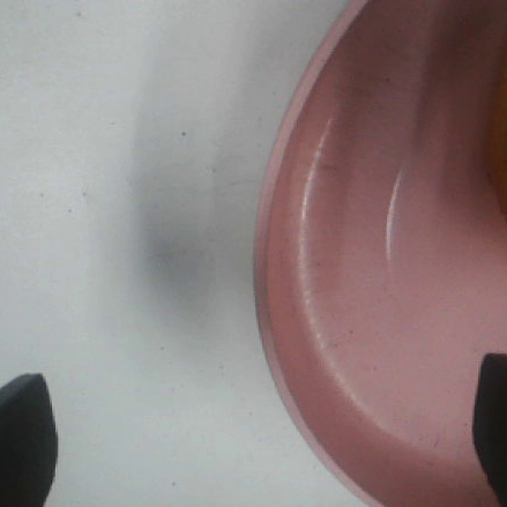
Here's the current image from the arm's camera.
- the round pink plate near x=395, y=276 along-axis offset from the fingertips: 6.9 centimetres
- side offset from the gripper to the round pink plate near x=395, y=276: Right: 4.7 centimetres
